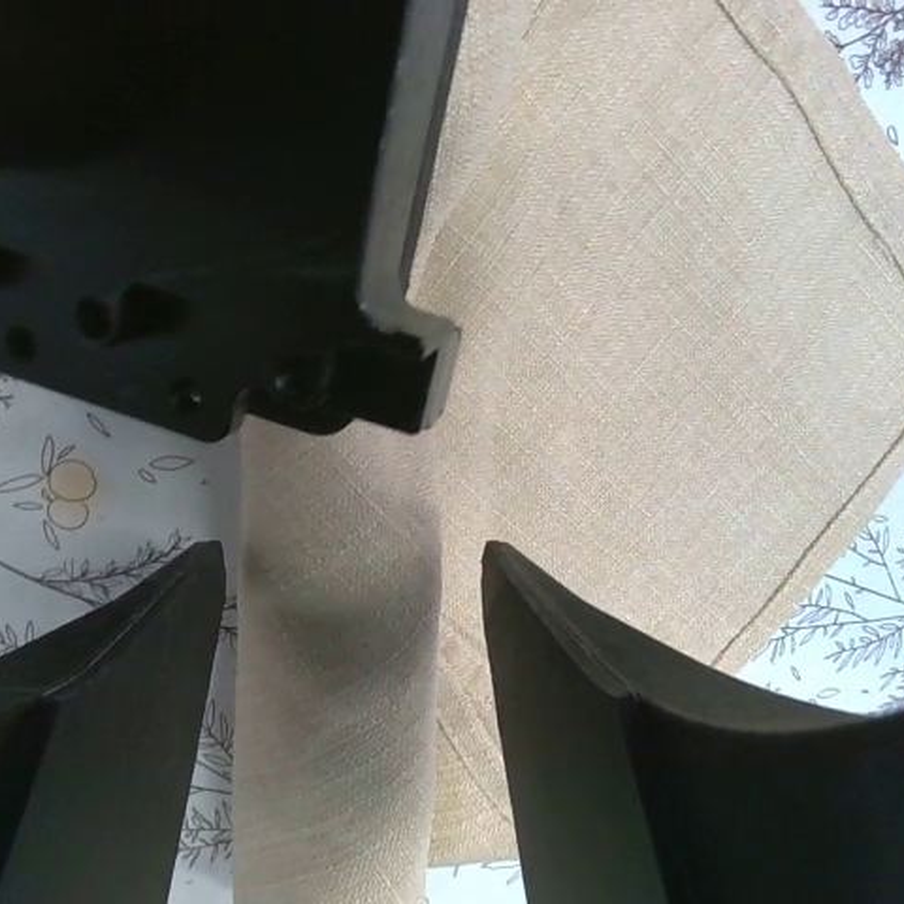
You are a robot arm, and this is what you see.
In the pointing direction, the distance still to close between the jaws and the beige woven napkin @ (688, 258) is 8.1 centimeters.
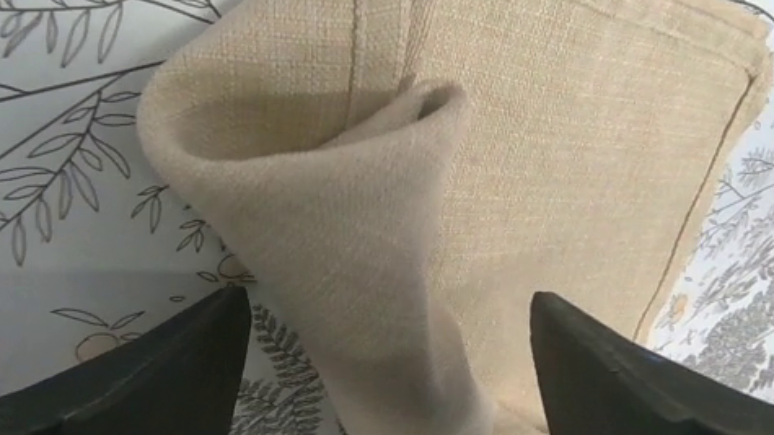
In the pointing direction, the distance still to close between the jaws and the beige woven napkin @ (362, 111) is 2.4 centimeters.
